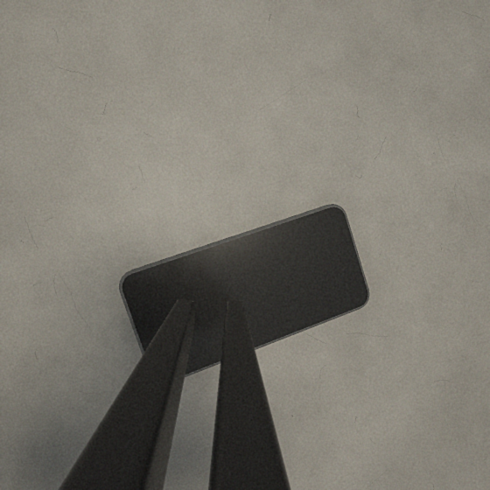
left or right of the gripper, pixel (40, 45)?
left
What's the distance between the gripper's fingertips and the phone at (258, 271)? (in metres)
about 0.097 metres
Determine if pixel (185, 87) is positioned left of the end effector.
yes
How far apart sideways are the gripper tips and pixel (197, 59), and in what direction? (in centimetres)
left by 1.8 centimetres
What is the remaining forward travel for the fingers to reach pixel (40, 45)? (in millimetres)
about 128 millimetres
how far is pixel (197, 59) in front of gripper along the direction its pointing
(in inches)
about 5.6 inches
